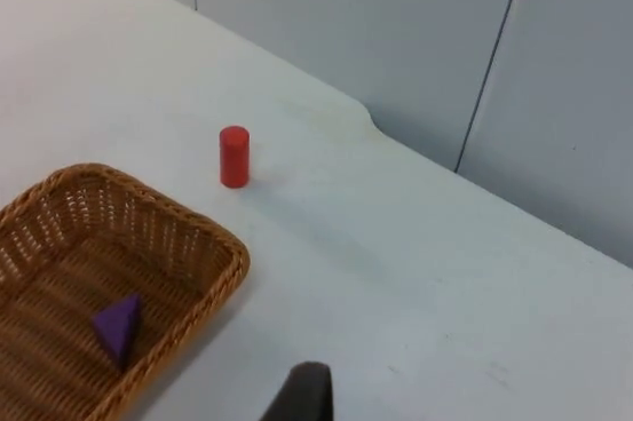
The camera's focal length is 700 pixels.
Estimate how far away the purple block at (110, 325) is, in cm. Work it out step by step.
Physical span ≈ 3.3 cm
Endpoints: (93, 320), (135, 333)
Span in pixels = √((135 − 93)² + (333 − 320)²) = 44 px
Distance = focal length × physical span ÷ span in pixels = 700 × 3.3 ÷ 44 = 52.5 cm
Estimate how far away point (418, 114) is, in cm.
80.7
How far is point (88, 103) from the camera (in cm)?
78.1
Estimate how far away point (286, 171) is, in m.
0.752
